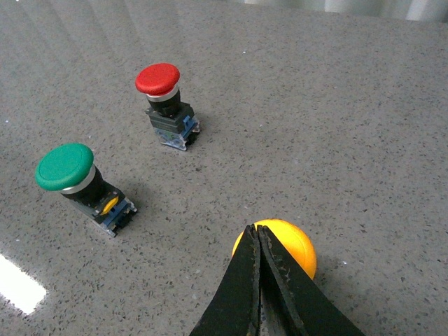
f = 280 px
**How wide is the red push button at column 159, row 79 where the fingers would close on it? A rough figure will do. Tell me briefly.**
It measures about 4cm.

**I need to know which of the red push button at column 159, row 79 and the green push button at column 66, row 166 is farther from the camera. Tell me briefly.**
The farther one is the red push button.

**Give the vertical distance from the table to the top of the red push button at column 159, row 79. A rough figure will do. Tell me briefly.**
Its top is 8cm up.

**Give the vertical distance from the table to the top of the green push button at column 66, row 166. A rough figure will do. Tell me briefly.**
Its top is 8cm up.

